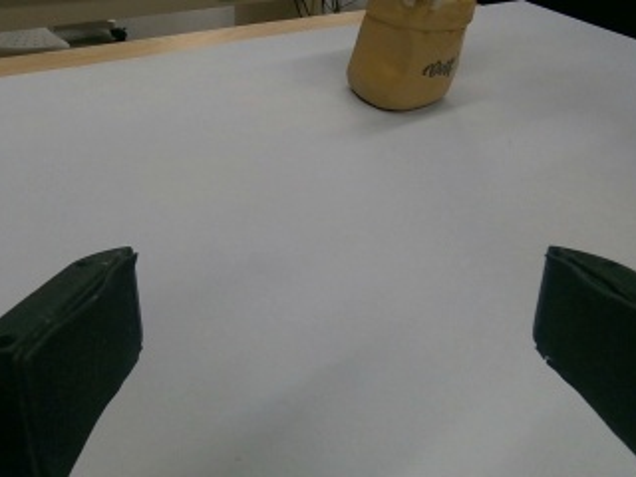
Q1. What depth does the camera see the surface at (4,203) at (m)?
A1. 0.213 m

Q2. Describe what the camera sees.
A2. Two dark gripper fingers are open over a mostly empty white tabletop, with a tan container with dark lettering near the far edge.

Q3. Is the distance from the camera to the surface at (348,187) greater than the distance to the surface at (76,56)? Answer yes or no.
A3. no

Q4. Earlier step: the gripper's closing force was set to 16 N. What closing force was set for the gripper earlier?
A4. 16 N

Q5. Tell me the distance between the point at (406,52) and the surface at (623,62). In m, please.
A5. 0.311 m

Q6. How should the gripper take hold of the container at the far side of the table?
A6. Grip it gently around its sides and keep it upright, as it may be soft or have something in it.

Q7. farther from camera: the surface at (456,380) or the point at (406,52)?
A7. the point at (406,52)

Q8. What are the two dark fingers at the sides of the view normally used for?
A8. Gripping and picking up objects

